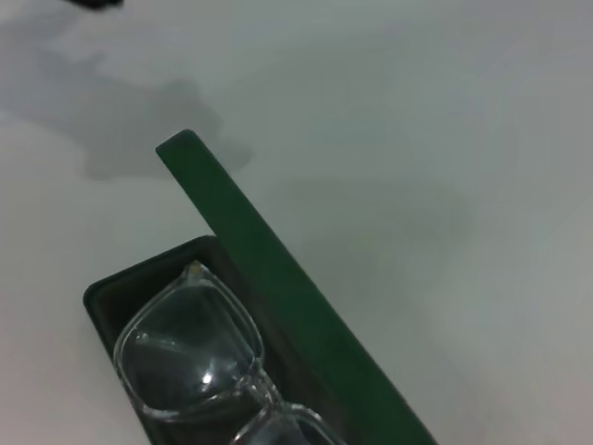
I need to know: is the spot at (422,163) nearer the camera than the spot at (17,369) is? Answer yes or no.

no

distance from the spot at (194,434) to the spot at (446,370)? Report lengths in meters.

Looks like 0.094 m.

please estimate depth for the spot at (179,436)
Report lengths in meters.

0.250 m.

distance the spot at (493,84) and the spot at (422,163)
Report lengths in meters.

My estimate is 0.072 m.

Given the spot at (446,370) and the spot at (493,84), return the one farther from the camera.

The spot at (493,84) is farther.

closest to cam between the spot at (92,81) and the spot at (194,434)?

The spot at (194,434) sits closer.

